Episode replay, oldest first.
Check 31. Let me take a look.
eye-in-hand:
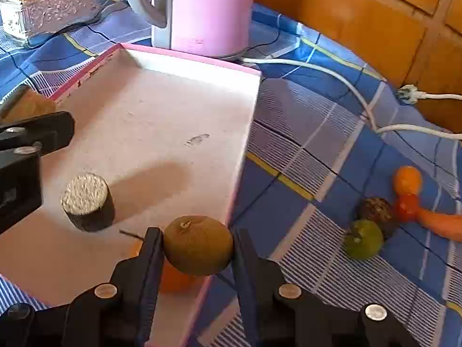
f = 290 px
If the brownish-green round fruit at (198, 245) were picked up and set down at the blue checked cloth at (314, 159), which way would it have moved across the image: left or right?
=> right
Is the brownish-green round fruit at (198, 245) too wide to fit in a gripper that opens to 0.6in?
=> yes
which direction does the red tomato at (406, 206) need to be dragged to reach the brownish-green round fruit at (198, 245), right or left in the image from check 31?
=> left
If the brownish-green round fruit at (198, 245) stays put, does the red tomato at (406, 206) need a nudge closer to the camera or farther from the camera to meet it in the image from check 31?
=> closer
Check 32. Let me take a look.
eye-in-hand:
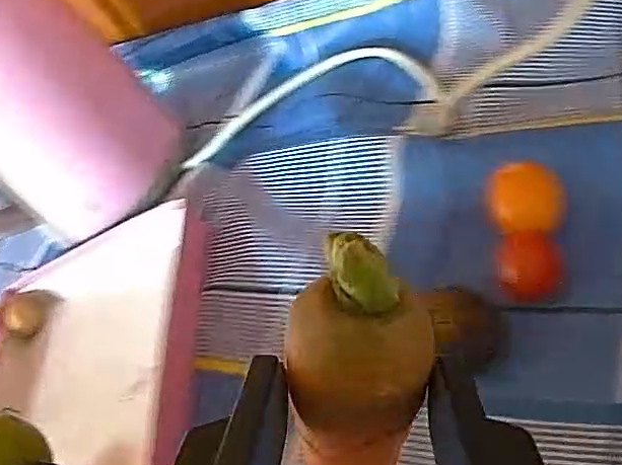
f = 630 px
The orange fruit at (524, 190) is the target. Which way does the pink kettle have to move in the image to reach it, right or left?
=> right
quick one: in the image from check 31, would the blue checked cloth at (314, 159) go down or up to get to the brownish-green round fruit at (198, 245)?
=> down
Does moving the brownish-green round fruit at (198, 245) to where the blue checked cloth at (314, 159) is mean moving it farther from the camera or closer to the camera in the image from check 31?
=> farther
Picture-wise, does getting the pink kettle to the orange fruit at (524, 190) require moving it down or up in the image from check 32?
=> down
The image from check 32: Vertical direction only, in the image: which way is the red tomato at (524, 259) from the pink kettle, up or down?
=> down
